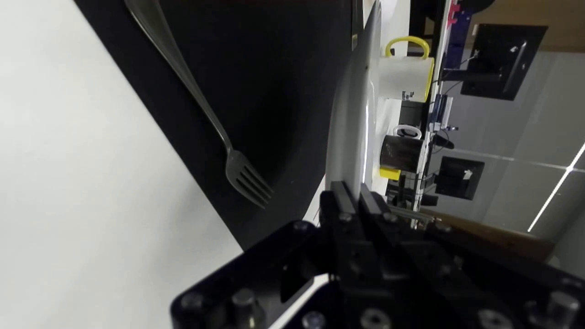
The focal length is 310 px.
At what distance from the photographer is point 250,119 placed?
0.832ft

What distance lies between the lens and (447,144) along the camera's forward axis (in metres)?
3.84

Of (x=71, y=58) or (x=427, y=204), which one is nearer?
(x=71, y=58)

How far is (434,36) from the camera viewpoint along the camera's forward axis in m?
2.12

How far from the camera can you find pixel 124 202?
17.0 centimetres

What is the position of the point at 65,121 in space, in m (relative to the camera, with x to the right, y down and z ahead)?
(-0.097, -0.019, 0.136)

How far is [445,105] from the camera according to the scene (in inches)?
102.40

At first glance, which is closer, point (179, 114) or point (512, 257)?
point (512, 257)

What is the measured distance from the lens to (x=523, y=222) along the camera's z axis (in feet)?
16.27

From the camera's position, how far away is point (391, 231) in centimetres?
11.9

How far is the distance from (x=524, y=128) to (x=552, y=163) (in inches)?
26.52

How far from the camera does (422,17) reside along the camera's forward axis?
2727mm

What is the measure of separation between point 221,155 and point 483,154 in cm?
508.5

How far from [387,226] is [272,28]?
196mm

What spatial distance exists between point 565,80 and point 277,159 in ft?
15.17

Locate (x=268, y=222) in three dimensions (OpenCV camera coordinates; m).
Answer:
(-0.020, 0.060, 0.320)

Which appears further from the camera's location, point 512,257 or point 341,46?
point 341,46

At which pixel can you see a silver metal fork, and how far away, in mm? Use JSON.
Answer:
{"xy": [196, 92], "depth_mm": 191}
